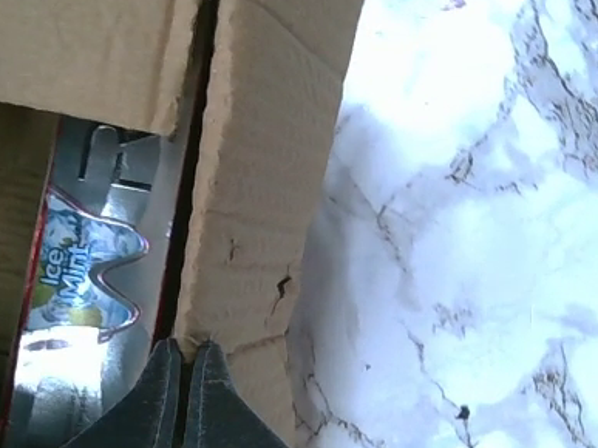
Is the box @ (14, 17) positioned to the left or right of the gripper in this frame? Answer: left
What's the distance from my viewpoint to the box? (Unit: mm) Number only. Answer: 137
